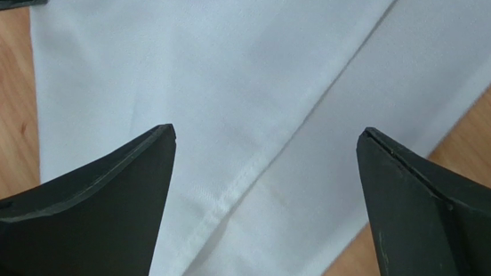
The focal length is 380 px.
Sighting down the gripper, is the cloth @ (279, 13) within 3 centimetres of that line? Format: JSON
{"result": true}

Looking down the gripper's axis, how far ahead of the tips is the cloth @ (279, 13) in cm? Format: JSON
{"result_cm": 9}

